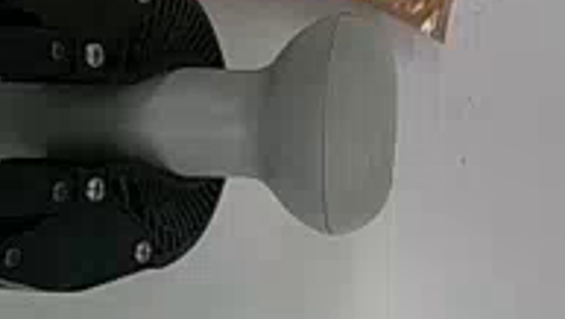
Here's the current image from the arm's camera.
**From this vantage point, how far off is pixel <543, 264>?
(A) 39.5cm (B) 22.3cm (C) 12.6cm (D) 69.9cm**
(A)

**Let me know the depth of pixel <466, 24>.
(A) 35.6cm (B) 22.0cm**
(A)

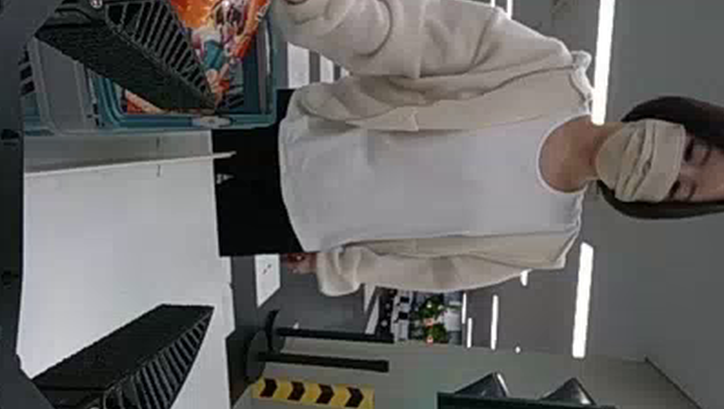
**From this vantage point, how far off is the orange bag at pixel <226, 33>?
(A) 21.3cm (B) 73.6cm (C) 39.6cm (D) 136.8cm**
(C)

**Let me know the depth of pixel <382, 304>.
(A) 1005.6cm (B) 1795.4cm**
(A)

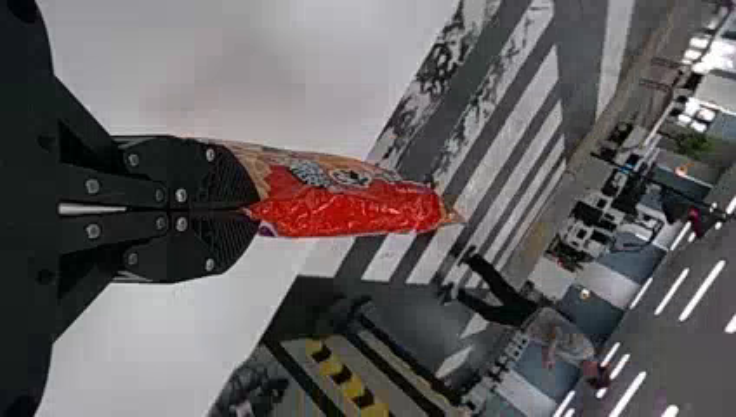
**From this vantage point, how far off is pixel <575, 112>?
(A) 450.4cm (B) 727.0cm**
(A)

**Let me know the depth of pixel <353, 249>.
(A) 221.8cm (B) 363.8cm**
(A)

